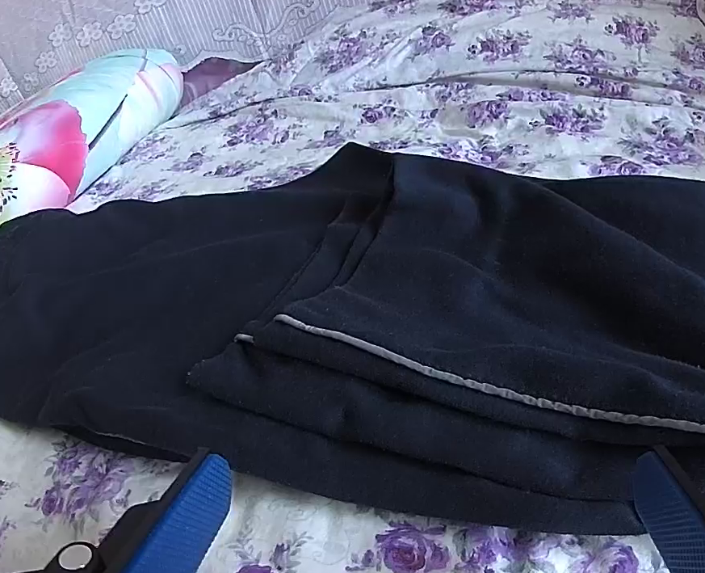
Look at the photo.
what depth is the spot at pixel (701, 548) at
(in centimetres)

6.4 centimetres

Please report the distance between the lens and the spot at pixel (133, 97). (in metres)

0.569 metres

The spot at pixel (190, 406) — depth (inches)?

7.0 inches

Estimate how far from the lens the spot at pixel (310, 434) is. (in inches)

6.2 inches

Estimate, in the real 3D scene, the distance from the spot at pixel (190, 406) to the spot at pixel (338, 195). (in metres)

0.169 metres

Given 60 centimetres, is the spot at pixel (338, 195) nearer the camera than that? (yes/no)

yes

